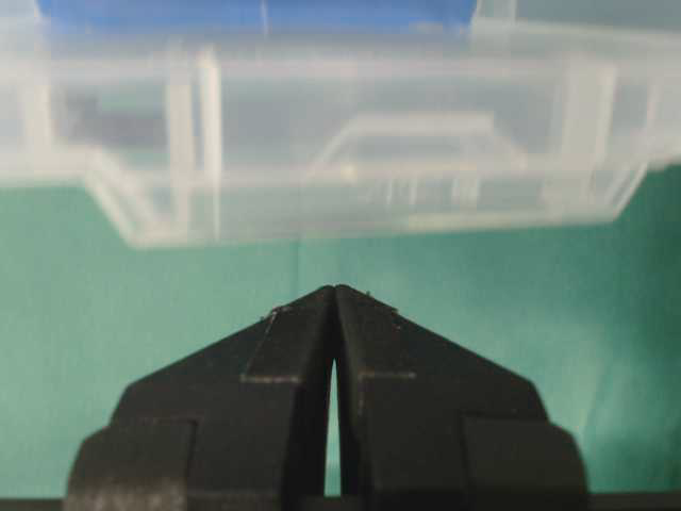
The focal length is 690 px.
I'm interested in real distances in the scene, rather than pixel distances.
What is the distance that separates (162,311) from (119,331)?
19 mm

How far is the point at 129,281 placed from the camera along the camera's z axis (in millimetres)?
284

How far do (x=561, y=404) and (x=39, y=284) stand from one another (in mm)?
250

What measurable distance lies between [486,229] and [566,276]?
0.05 meters

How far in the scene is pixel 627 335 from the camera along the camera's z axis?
0.34 m

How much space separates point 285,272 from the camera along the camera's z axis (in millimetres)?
298

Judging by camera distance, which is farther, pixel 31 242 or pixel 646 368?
pixel 646 368

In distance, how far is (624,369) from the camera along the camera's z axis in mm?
347

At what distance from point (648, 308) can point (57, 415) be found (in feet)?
0.91

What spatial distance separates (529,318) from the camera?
329 millimetres

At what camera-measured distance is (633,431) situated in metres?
0.36

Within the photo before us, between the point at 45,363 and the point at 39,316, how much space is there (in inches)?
0.83

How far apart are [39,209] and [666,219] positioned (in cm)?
27.6

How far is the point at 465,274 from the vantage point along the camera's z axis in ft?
1.03

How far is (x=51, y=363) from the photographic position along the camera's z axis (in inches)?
11.34

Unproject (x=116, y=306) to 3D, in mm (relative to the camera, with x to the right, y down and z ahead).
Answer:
(-91, 17, 286)

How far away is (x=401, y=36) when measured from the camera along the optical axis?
0.893ft

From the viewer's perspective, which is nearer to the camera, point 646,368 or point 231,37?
point 231,37

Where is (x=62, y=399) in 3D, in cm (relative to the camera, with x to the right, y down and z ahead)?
(-11.6, 5.7, 29.4)

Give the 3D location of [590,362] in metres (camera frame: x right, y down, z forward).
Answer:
(0.126, 0.048, 0.343)
